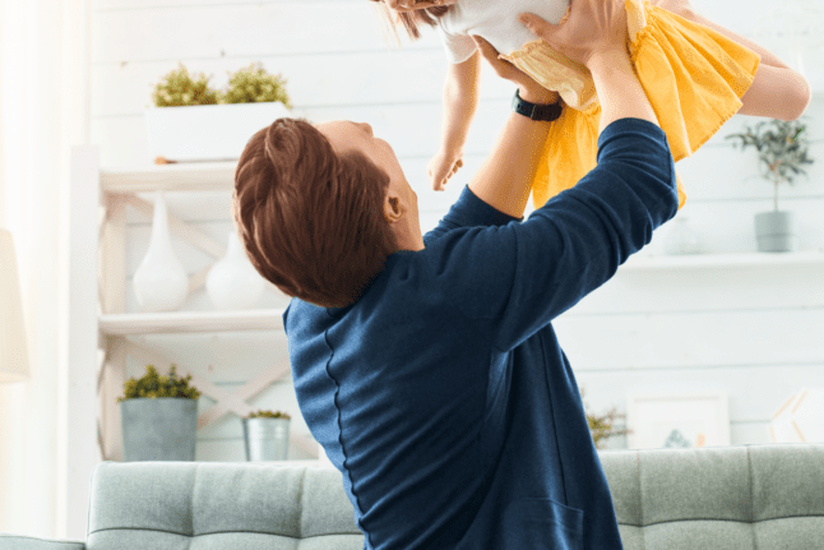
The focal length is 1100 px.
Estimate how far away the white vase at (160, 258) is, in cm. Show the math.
Opposite edges: (160, 192), (160, 311)
Physical size: about 33.3 cm
Size in the image = 311 - 192 = 119 px
Depth = focal length * physical size / size in the image = 1100 * 33.3 / 119 = 307.8 cm
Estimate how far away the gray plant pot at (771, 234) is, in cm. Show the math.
Opposite edges: (773, 210), (773, 252)
Physical size: about 12.0 cm
Size in the image = 252 - 210 = 42 px
Depth = focal length * physical size / size in the image = 1100 * 12.0 / 42 = 314.3 cm
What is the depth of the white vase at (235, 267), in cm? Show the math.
Opposite edges: (235, 232), (235, 310)
Physical size: about 21.9 cm
Size in the image = 310 - 232 = 78 px
Depth = focal length * physical size / size in the image = 1100 * 21.9 / 78 = 308.8 cm
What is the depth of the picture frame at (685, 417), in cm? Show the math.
Opposite edges: (627, 422), (729, 419)
Physical size: about 29.1 cm
Size in the image = sqrt((729 - 627)^2 + (422 - 419)^2) = 102 px
Depth = focal length * physical size / size in the image = 1100 * 29.1 / 102 = 313.8 cm
